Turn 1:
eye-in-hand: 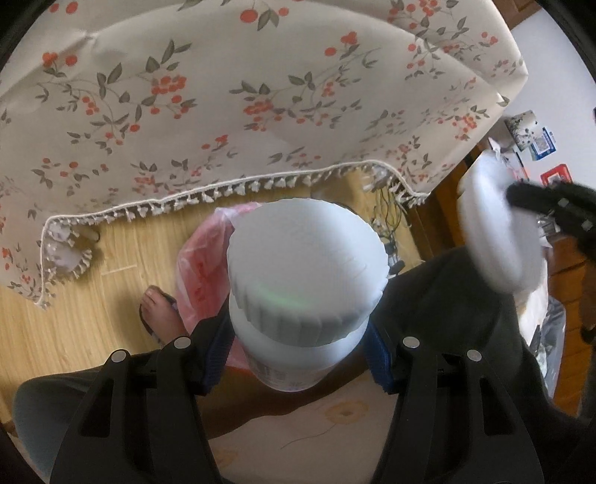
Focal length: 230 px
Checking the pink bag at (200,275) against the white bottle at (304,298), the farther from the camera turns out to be the pink bag.
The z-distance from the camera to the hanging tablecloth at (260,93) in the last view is 17.4 cm.
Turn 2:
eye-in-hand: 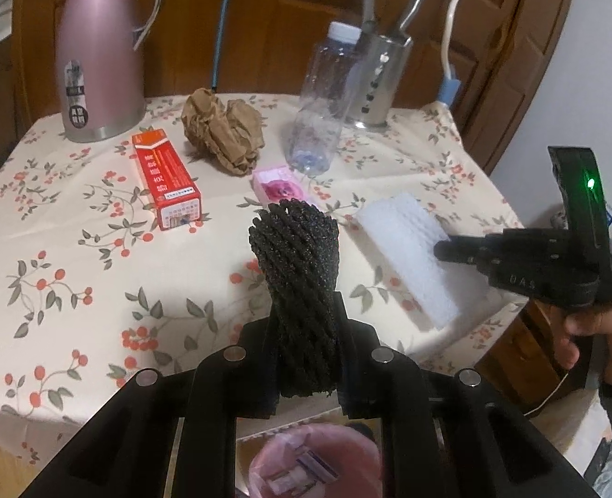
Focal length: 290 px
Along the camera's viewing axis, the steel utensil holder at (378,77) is 40.1 cm out.
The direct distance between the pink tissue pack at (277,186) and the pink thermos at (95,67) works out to 28.7 cm.
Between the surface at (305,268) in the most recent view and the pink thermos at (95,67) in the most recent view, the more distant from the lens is the pink thermos at (95,67) in the most recent view.
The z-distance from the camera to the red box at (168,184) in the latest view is 23.0 cm.
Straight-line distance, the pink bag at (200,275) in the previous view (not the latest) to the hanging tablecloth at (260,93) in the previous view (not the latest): 35.3 cm.
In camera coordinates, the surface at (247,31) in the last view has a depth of 38.5 cm.
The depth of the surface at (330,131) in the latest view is 30.0 cm.
